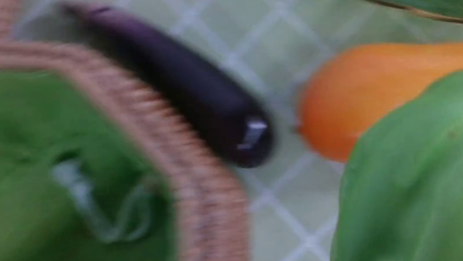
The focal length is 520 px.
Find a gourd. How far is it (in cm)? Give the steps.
Pixel: (377, 76)
Edges: (299, 130), (460, 42)
Apparent span = √((460 − 299)² + (130 − 42)²) = 183 px
Real span ≈ 10.6 cm
Depth = focal length × real span / apparent span = 520 × 10.6 / 183 = 30.1 cm
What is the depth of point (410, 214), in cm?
8.8
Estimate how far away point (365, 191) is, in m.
0.094
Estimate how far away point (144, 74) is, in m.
0.335
